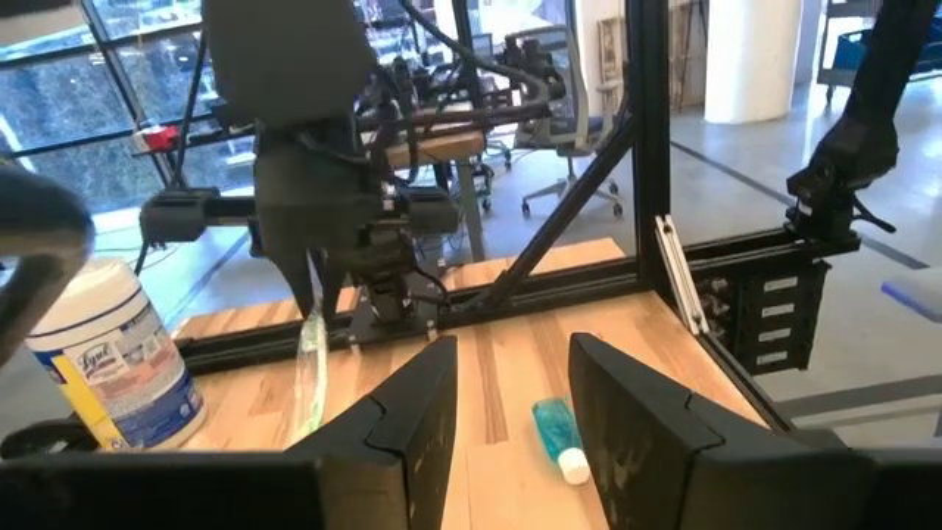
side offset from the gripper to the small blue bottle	right 2.6 in
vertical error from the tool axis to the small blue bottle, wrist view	down 9.1 in
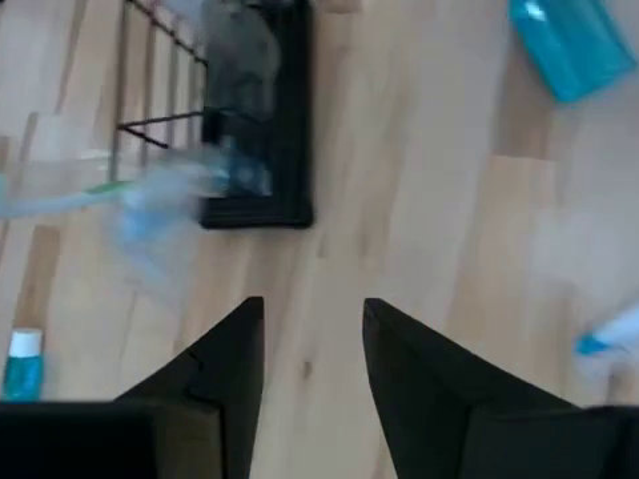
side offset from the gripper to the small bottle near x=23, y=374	left 8.5 in
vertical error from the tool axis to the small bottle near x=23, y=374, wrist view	down 6.8 in
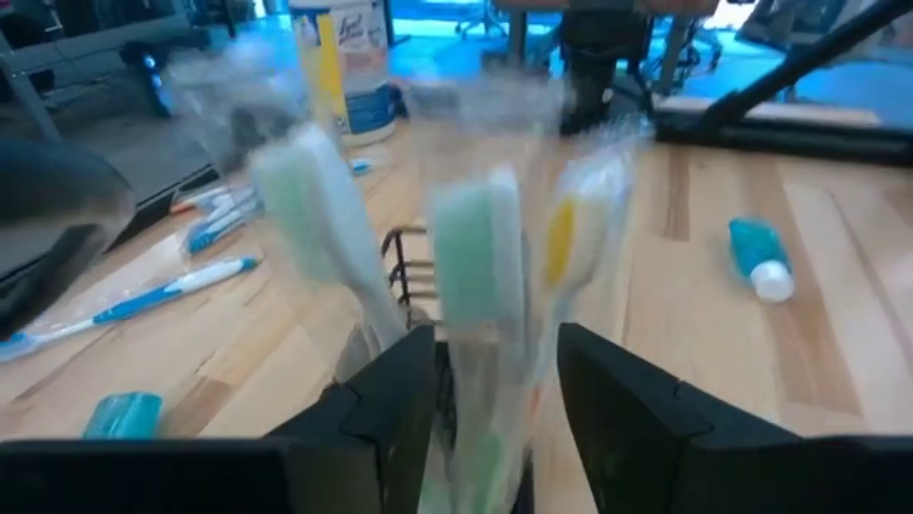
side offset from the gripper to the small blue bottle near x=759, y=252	right 8.6 in
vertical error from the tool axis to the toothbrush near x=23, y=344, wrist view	down 4.2 in
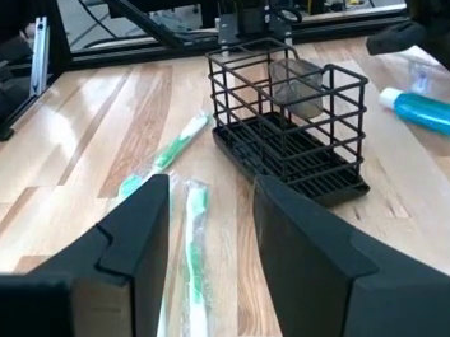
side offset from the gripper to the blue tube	right 9.9 in
